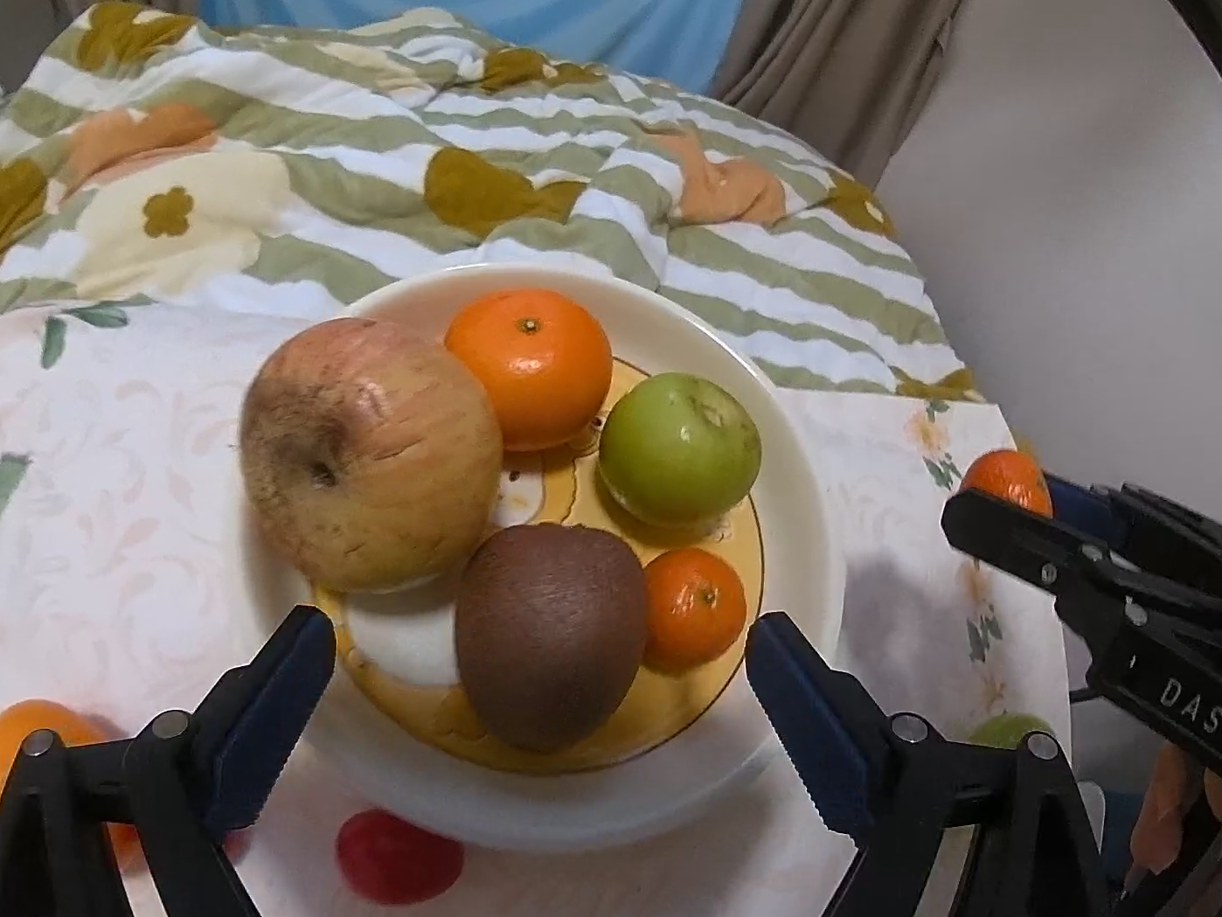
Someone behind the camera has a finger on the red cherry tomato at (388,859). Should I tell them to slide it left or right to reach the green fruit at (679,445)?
Right
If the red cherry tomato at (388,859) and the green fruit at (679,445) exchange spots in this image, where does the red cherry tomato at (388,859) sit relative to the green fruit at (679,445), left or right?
Right
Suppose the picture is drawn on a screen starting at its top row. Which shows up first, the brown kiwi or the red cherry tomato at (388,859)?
The brown kiwi
